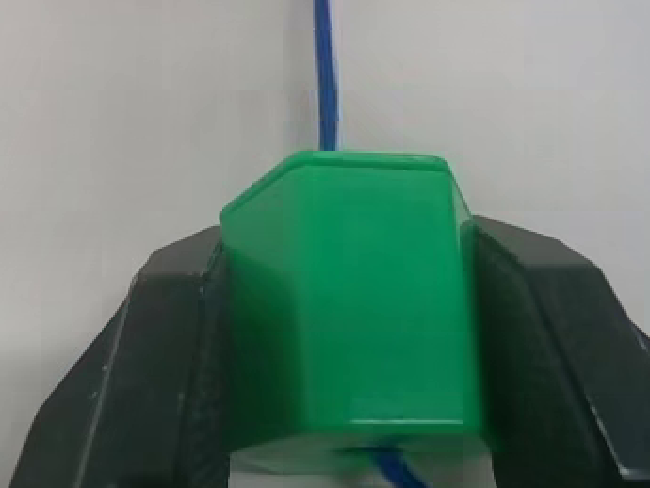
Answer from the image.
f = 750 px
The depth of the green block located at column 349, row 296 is 8 cm.
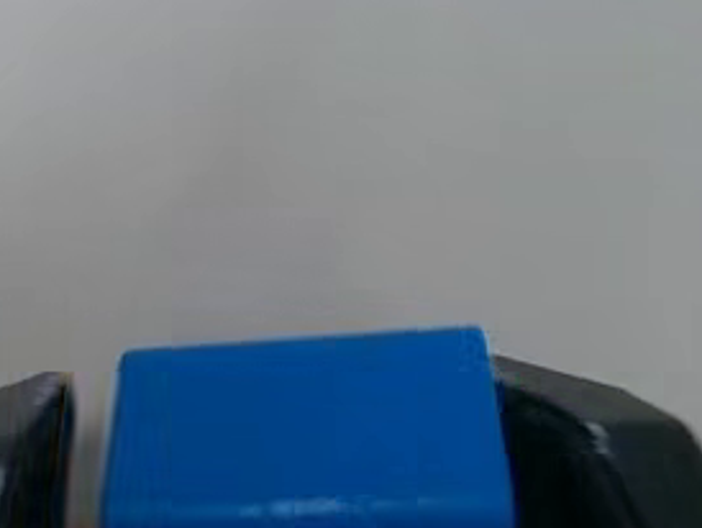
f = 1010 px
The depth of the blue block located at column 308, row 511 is 7 cm.
